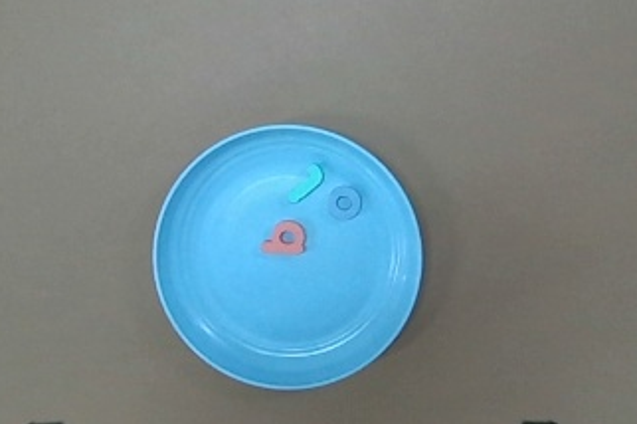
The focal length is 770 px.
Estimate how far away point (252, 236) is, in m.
0.576
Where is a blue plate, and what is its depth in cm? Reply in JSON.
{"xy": [287, 238], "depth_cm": 57.5}
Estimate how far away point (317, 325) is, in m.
0.580
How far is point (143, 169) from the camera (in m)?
0.579
